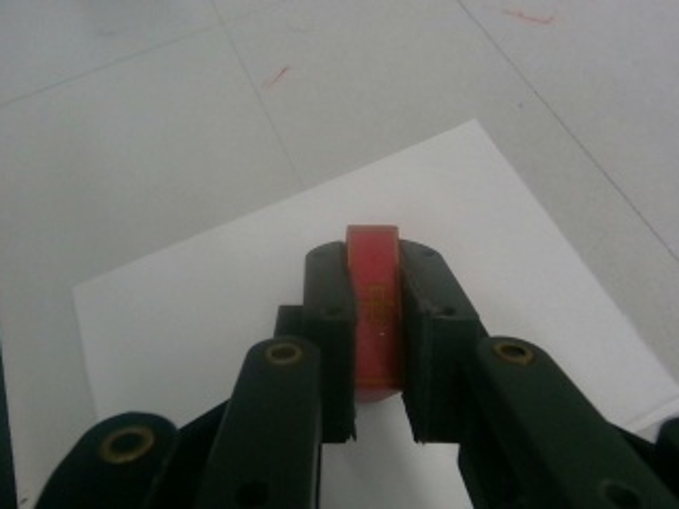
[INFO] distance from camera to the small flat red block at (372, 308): 0.092 meters.
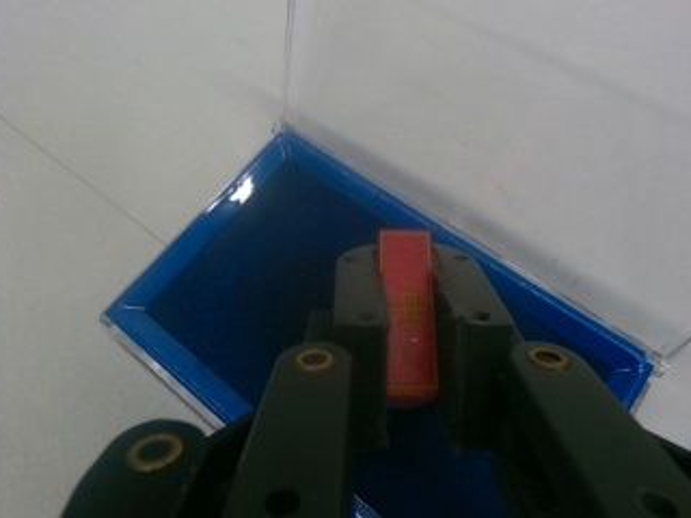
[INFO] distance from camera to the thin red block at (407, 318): 0.092 meters.
